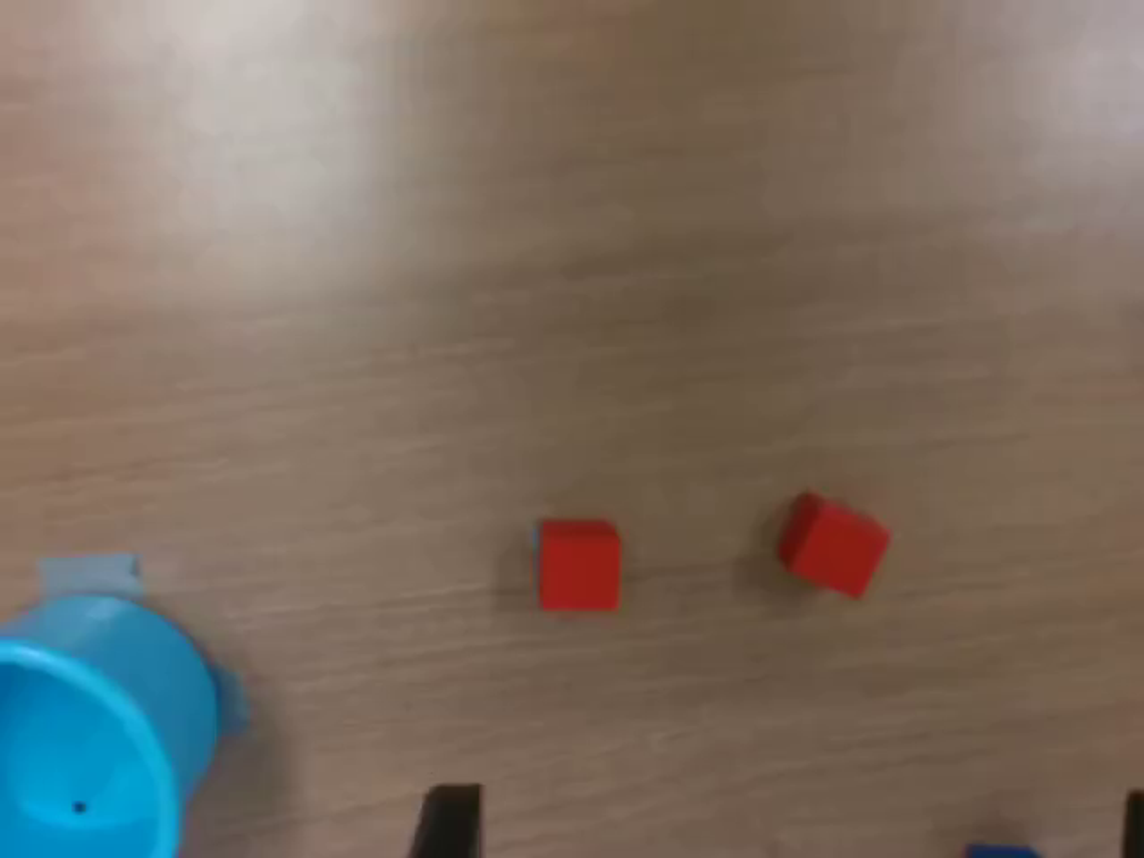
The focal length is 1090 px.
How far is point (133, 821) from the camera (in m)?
0.38
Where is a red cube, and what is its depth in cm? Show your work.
Location: (578, 553)
Endpoints: (538, 565), (619, 565)
Size in pixels = 619 - 538 = 81 px
Physical size ≈ 2.6 cm
Depth = focal length × physical size / size in pixels = 1090 × 2.6 / 81 = 35.0 cm
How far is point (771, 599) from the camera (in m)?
0.39
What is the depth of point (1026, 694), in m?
0.40
